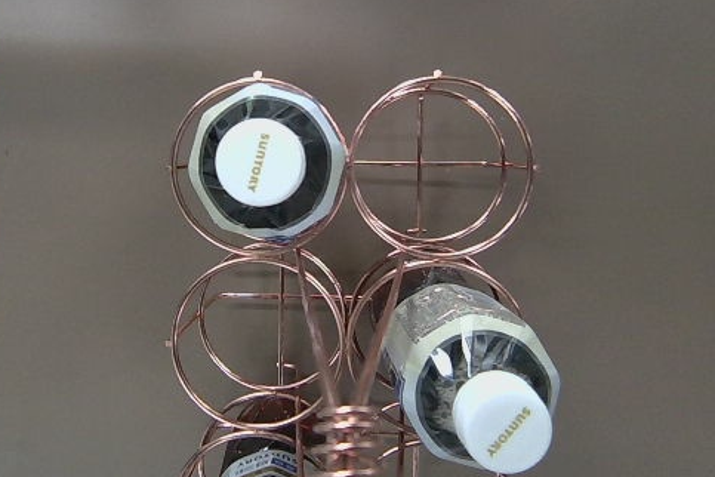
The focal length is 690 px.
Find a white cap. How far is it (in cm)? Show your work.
Pixel: (501, 417)
Endpoints: (468, 449), (536, 394)
Apparent span = √((536 − 468)² + (449 − 394)²) = 87 px
Actual span ≈ 3.2 cm
Distance from the camera = focal length × actual span / apparent span = 690 × 3.2 / 87 = 25.4 cm
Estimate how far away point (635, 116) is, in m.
0.452
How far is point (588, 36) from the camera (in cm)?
45.2
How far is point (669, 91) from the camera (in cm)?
45.0
